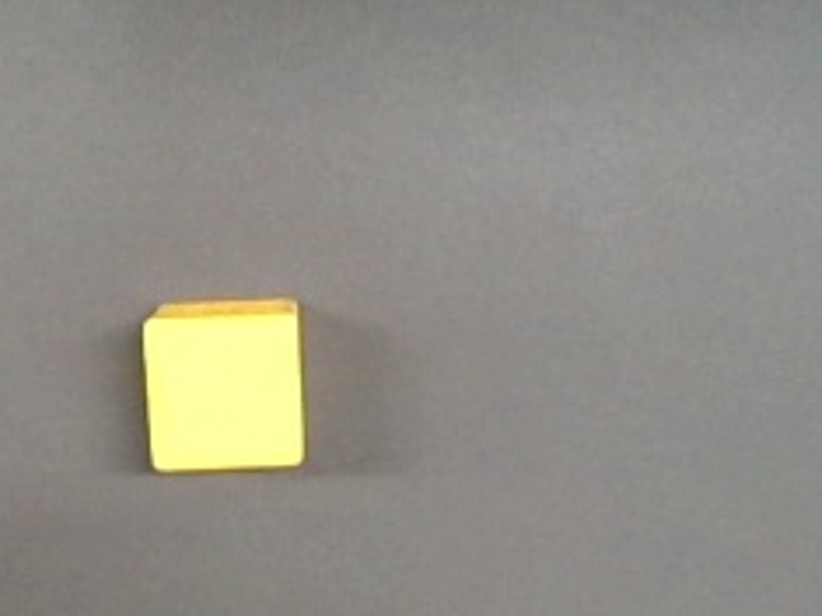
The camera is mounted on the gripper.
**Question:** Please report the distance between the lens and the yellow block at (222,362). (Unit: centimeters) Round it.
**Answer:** Approximately 44 centimeters.

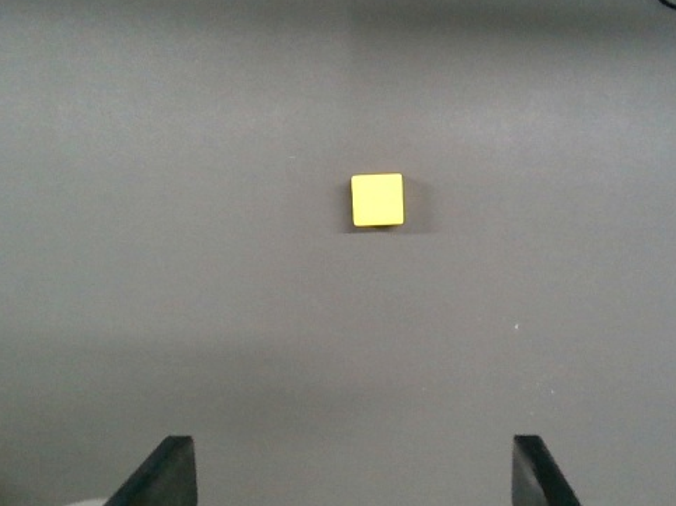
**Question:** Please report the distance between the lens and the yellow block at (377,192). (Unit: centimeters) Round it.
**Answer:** Approximately 54 centimeters.

